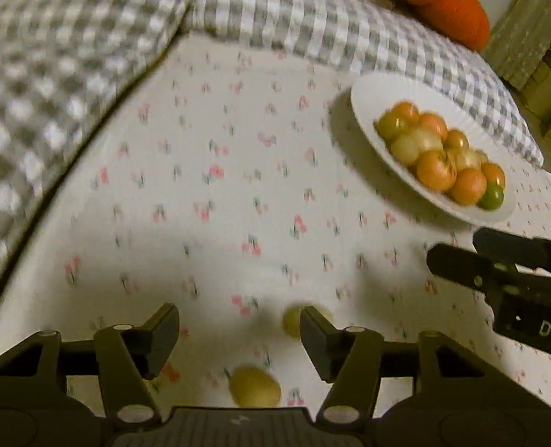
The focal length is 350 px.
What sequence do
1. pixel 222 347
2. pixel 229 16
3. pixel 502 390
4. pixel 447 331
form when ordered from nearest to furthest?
pixel 502 390, pixel 222 347, pixel 447 331, pixel 229 16

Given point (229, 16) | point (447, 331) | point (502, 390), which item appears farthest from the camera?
point (229, 16)

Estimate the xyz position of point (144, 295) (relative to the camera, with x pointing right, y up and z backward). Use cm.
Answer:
(-7.9, -4.4, -19.8)

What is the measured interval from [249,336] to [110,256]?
10.2cm

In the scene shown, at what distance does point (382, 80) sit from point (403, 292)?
23.4 centimetres

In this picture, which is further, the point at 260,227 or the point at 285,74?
the point at 285,74

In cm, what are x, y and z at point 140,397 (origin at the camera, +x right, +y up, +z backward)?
(-2.8, -3.7, -6.3)

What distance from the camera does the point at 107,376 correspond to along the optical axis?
6.8 cm

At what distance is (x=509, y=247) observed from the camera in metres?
0.181

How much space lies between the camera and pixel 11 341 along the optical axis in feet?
0.502

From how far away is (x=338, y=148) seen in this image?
0.323m

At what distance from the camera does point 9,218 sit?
0.561ft

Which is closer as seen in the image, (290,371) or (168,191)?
(290,371)

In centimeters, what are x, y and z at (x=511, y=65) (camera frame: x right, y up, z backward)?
(161.4, 105.6, -175.4)

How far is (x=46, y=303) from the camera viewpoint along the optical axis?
0.174 m

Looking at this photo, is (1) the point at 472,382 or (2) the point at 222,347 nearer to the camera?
(1) the point at 472,382

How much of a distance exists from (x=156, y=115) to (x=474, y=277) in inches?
10.70

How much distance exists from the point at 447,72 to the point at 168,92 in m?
0.379

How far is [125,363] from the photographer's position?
75mm

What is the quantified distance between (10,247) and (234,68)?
285mm

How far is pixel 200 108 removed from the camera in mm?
304

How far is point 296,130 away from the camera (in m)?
0.323

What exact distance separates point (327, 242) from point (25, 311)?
8.41 inches
